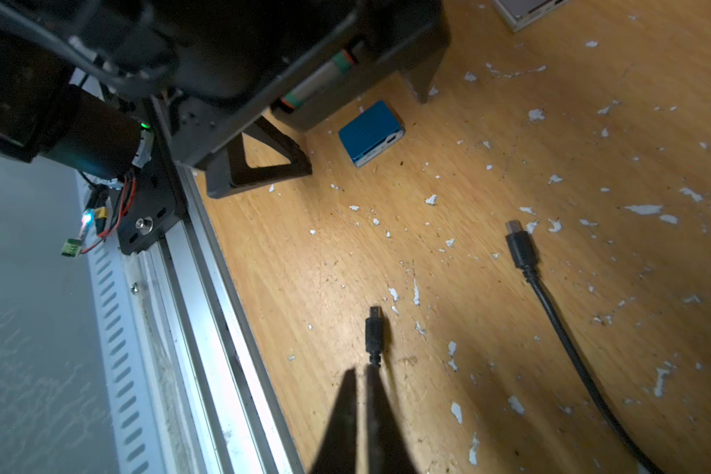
In image terms, the vertical direction the black plug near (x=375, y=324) must move to reach the blue charger is up.
To avoid the blue charger, the gripper should sidestep left.
Best lateral move for the gripper to line up with the black plug: right.
